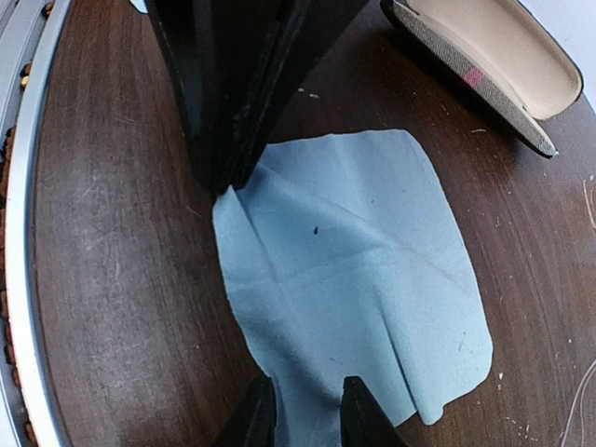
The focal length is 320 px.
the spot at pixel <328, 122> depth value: 5.5 inches
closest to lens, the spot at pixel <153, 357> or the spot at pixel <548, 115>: the spot at pixel <153, 357>
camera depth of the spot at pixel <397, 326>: 4.5 inches
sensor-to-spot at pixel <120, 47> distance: 4.7 inches
